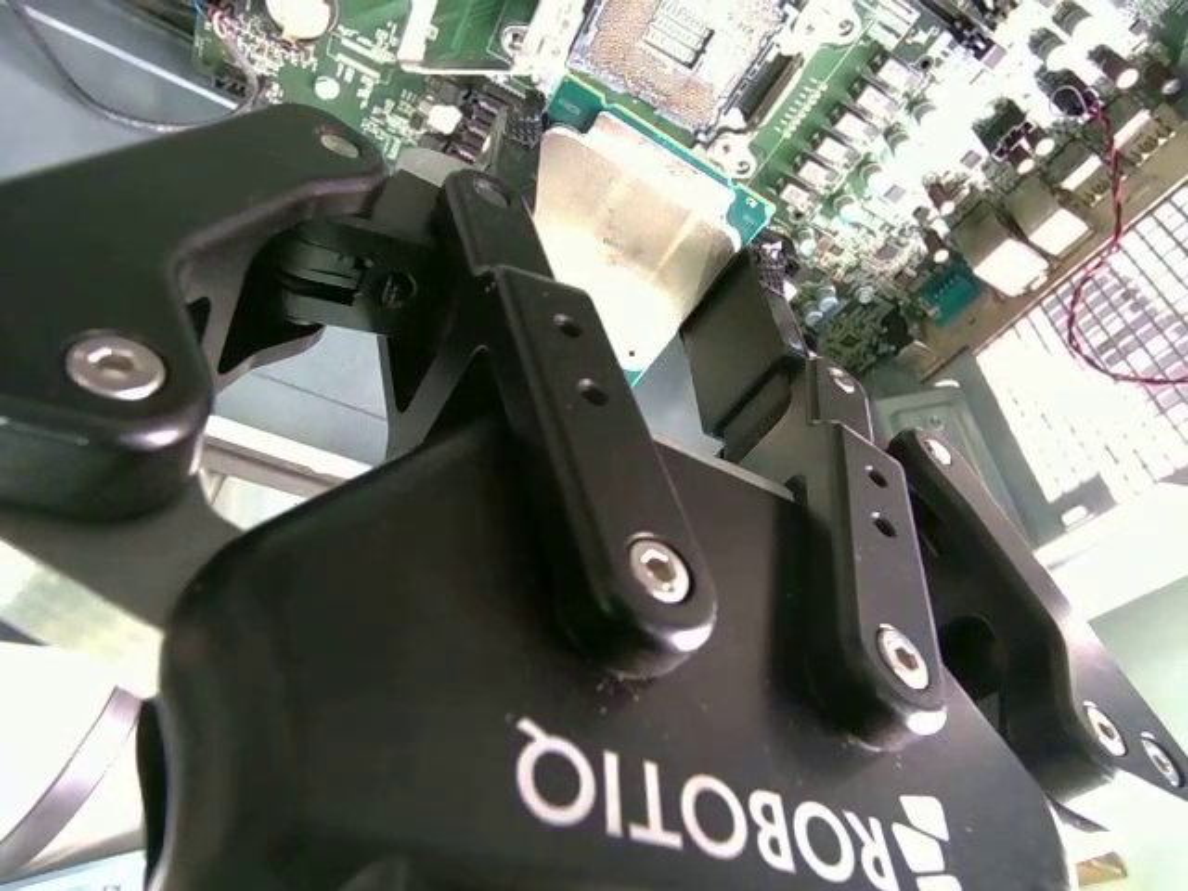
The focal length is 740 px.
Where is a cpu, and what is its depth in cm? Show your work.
Pixel: (630, 225)
Edge pixels: (541, 157), (702, 291)
Size in the image = √((702 - 541)² + (291 - 157)²) = 209 px
Real size ≈ 4.4 cm
Depth = focal length × real size / size in the image = 740 × 4.4 / 209 = 15.6 cm
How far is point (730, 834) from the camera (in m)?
0.06
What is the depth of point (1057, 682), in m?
0.10
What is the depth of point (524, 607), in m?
0.07
